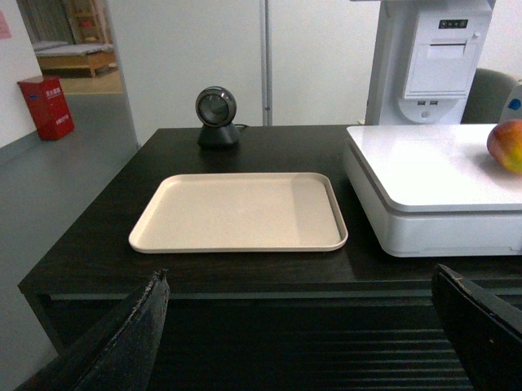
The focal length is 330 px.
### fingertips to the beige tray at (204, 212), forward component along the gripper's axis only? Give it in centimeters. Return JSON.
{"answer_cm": 37.0}

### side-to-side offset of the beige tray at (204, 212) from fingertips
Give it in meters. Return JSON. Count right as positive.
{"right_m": -0.111}

